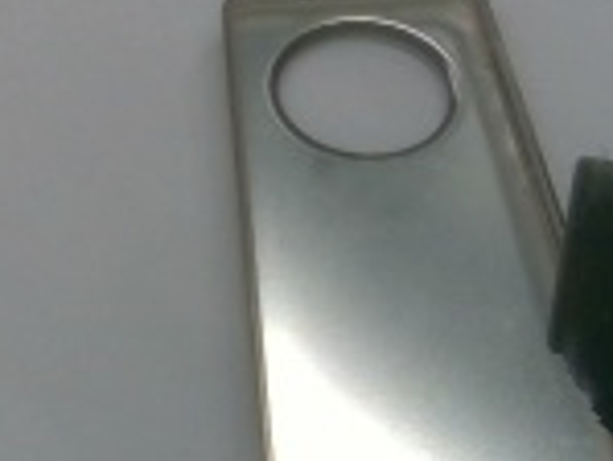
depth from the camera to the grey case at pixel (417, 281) About 0.231 metres.
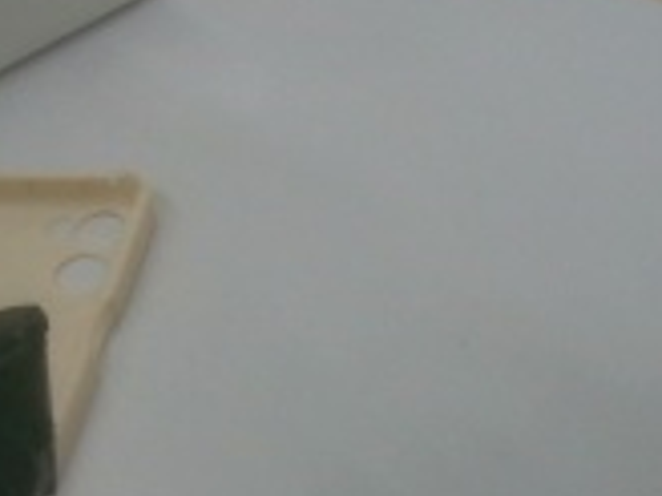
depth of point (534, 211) About 0.290 metres.
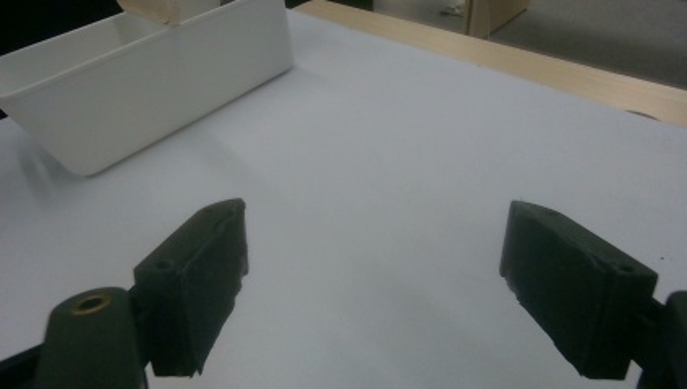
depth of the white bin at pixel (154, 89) About 0.326 metres.
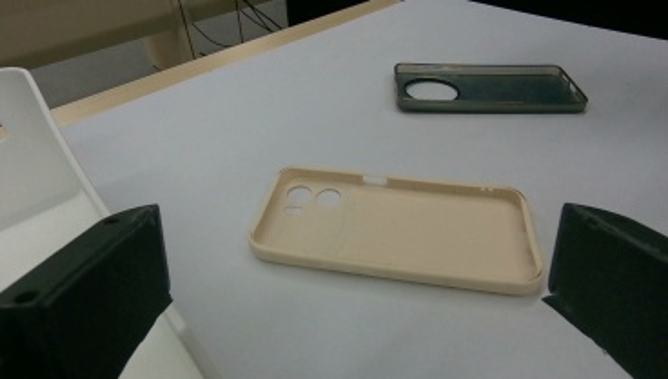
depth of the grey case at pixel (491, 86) About 0.388 metres.
